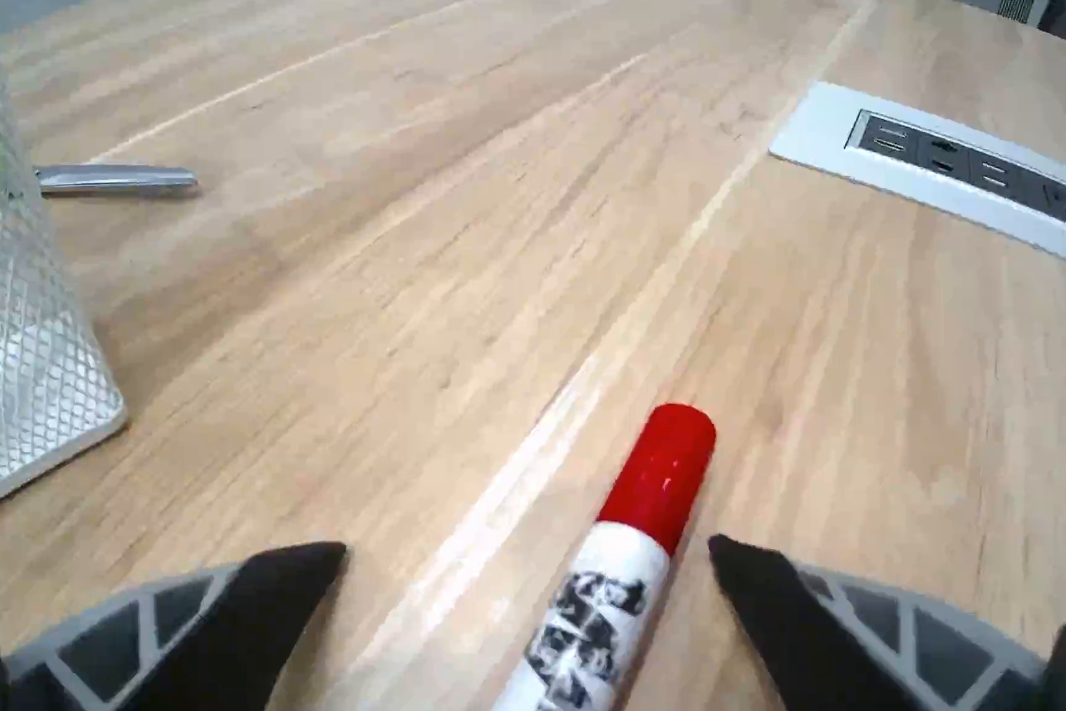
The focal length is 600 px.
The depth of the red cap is 0.12 meters.
